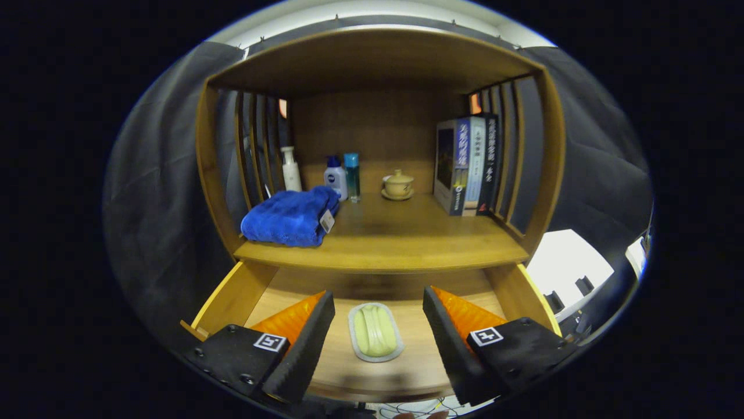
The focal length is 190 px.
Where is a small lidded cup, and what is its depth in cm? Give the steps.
Pixel: (397, 184)
Edges: (382, 185), (411, 185)
Size in pixels = 411 − 382 = 29 px
Real size ≈ 8.1 cm
Depth = focal length × real size / size in pixels = 190 × 8.1 / 29 = 53.1 cm
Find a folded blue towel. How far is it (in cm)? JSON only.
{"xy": [290, 217], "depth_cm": 30.9}
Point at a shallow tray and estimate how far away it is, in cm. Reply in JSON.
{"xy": [375, 331], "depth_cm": 25.8}
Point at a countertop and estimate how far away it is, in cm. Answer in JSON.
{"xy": [406, 245], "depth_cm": 32.0}
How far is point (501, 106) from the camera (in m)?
0.277
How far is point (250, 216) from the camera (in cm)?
30.4
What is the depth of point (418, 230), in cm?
36.7
